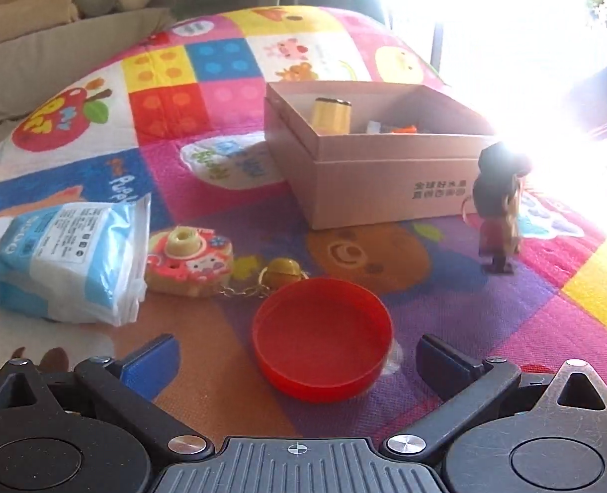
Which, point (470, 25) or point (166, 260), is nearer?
point (166, 260)

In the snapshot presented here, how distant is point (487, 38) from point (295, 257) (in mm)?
2728

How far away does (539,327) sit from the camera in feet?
0.611

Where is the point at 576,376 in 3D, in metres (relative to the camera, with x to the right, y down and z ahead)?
(0.074, 0.035, 0.076)

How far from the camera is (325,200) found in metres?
0.245

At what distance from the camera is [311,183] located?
0.243 meters

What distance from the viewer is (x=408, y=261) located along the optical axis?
236 millimetres

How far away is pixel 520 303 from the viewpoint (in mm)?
204

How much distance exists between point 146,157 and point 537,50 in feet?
7.761

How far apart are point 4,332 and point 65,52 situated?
1116mm

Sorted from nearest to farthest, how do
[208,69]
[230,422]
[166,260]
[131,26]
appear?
[230,422] < [166,260] < [208,69] < [131,26]

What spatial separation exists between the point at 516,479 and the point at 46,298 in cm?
21.2

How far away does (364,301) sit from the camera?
163mm

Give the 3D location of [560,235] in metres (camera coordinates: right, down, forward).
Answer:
(0.226, -0.009, 0.270)

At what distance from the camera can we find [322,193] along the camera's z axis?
0.241 metres

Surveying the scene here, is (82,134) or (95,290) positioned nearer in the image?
(95,290)

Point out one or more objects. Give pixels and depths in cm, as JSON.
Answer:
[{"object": "blue-white tissue pack", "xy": [71, 262], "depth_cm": 16.1}, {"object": "red round lid", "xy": [322, 339], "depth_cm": 15.9}, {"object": "gold bell", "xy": [283, 272], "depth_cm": 19.7}]

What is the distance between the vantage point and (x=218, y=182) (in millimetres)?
320
